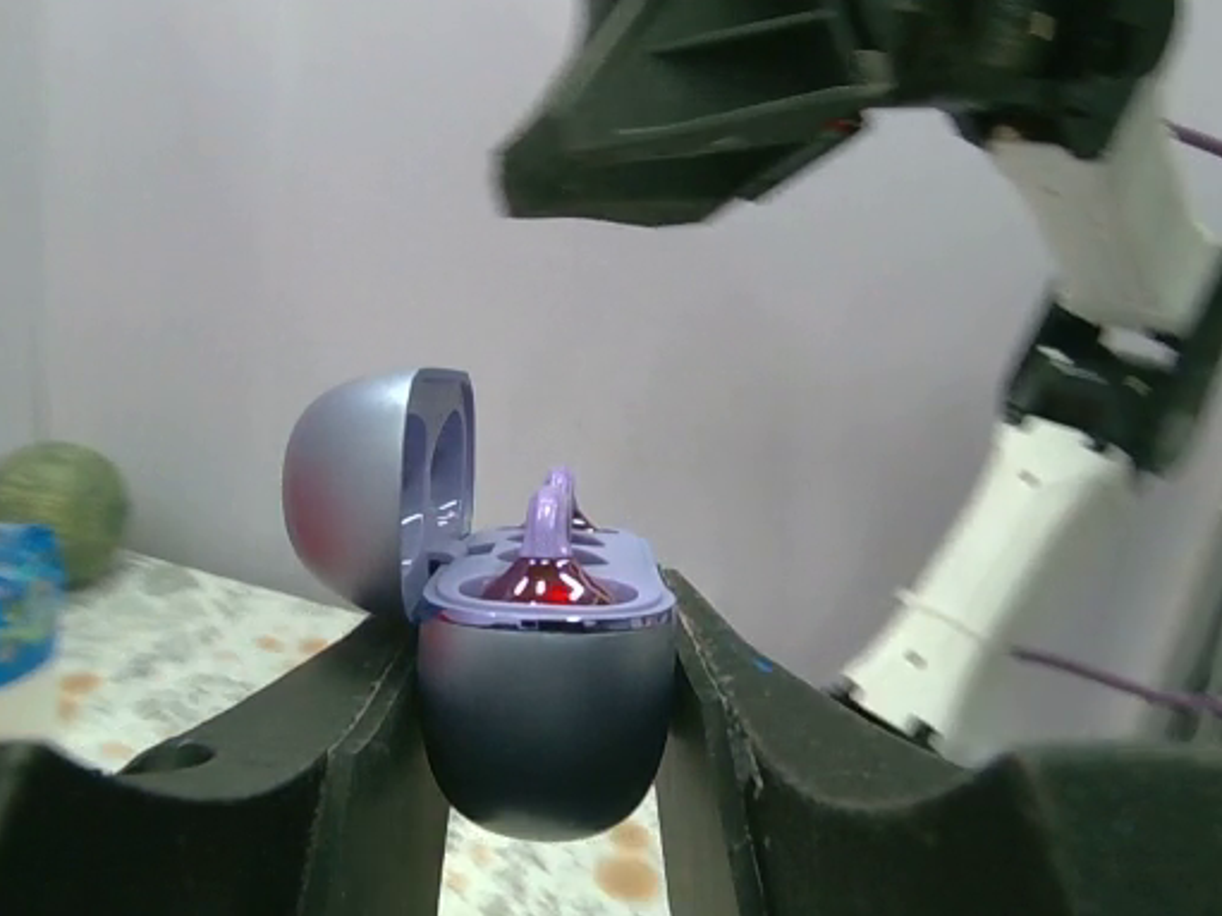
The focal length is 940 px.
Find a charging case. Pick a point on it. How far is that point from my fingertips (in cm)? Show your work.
Where the fingertips would meet: at (553, 583), depth ≈ 14.9 cm
Charging case: at (546, 699), depth ≈ 9.0 cm
Ahead = object depth − fingertip depth = 9.0 − 14.9 = -5.9 cm
Right of the fingertips ≈ 0.0 cm
Down from the fingertips ≈ 0.4 cm
Straight-line distance = √(ahead² + right² + down²) = √((-5.9)² + 0.0² + 0.4²) = 5.9 cm
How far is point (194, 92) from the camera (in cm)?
80.0
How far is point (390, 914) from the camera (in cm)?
9.3
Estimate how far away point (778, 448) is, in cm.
76.1
